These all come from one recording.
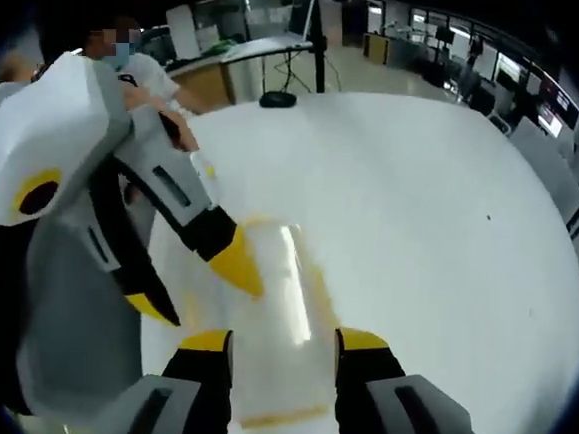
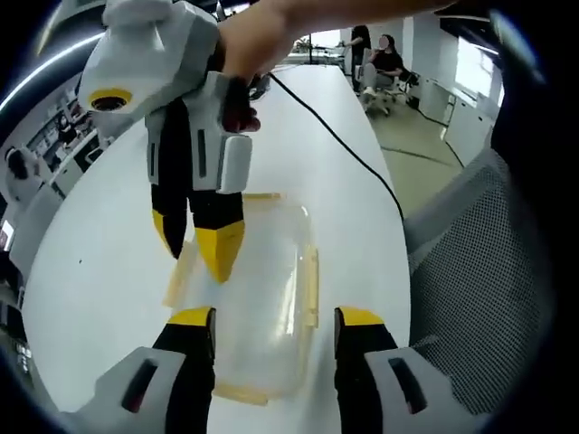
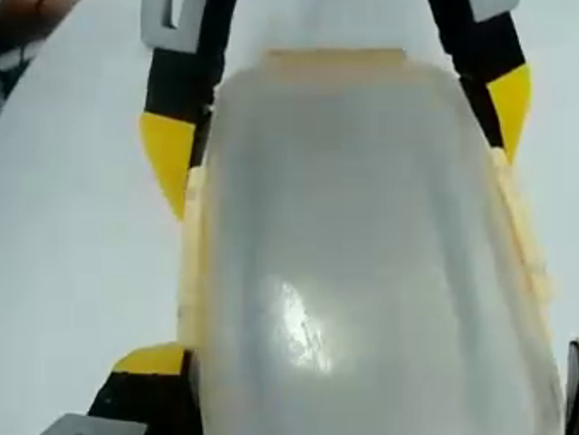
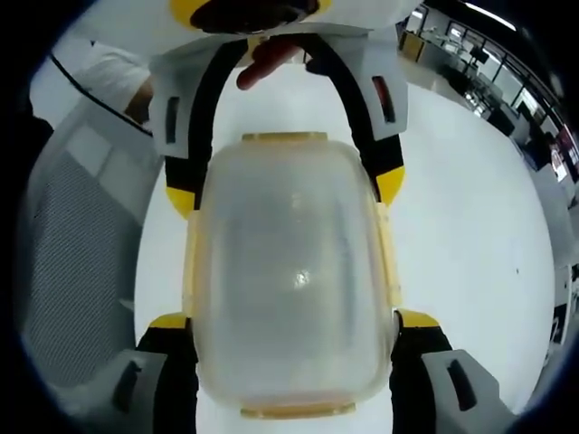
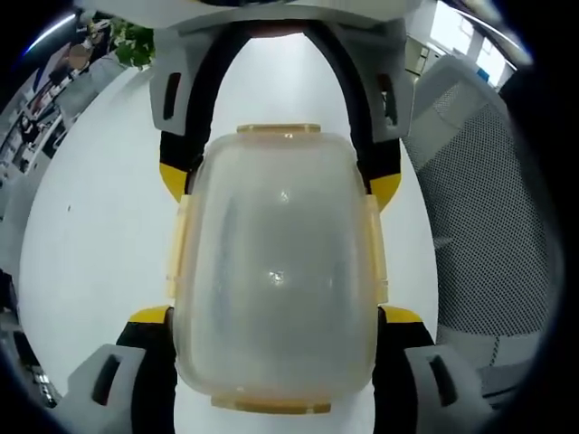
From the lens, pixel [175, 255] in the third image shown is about 7.7 inches away.
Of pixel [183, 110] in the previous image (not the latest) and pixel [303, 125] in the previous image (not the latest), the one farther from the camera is pixel [303, 125] in the previous image (not the latest).
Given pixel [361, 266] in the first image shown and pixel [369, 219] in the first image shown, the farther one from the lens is pixel [369, 219] in the first image shown.
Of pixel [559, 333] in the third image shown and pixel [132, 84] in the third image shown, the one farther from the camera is pixel [132, 84] in the third image shown.
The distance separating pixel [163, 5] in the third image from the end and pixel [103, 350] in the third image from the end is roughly 6.6 inches.
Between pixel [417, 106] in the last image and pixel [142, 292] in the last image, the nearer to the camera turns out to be pixel [142, 292] in the last image.
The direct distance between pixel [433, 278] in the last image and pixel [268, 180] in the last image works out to 7.6 inches.
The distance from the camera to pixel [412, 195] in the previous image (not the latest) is 7.8 inches.
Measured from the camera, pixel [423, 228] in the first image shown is 10.4 inches away.
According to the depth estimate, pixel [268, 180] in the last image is 5.7 inches from the camera.
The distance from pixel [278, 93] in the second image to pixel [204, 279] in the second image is 27.6 inches.
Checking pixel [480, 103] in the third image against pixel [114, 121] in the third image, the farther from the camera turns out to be pixel [114, 121] in the third image.
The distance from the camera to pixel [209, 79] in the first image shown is 57.1 inches.
